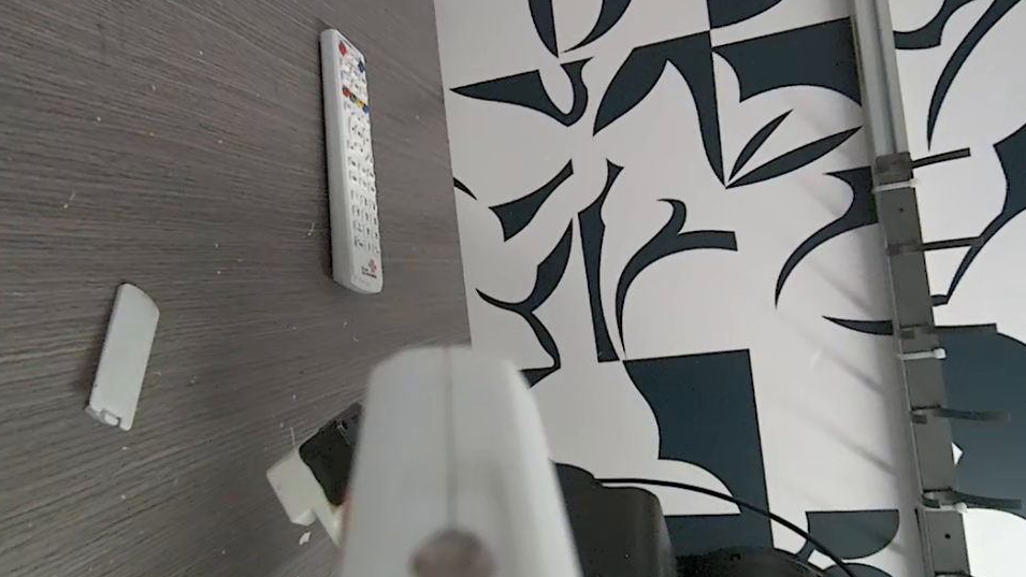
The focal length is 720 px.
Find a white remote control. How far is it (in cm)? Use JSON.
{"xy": [350, 164], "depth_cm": 53.0}
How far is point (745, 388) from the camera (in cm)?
78.1
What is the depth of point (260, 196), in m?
0.45
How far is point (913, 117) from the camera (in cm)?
72.8
